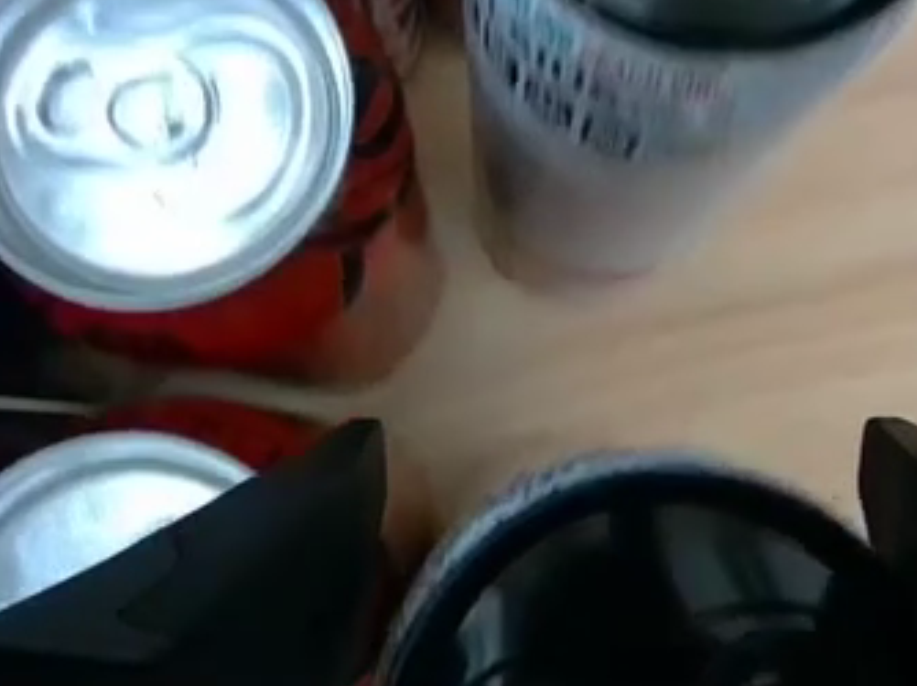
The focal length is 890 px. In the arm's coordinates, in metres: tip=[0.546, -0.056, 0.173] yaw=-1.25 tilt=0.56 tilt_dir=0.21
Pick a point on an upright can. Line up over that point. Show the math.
Upright can: at (638, 637)
Where the gripper would land: (614, 453)
Gap right in the picture ≈ -0.003 m
Gap up in the picture ≈ -0.017 m
Picture right, in the arm's axes = (cos(yaw), sin(yaw)) = (cos(-1.25), sin(-1.25)) = (0.315, -0.949)
Picture up, in the arm's axes = (-sin(yaw), cos(yaw)) = (0.949, 0.315)
Move = gap right × picture right + gap up × picture up = -0.003 × (0.315, -0.949) + (-0.017) × (0.949, 0.315) = (-0.017, -0.003) m
Goal = tip + move = (0.546, -0.056) + (-0.017, -0.003) = (0.529, -0.059) m
Length of the move = √((-0.017)² + (-0.003)²) = 0.017 m
Lined up before the move (within 0.02 m)? 0.017 < 0.02, so yes
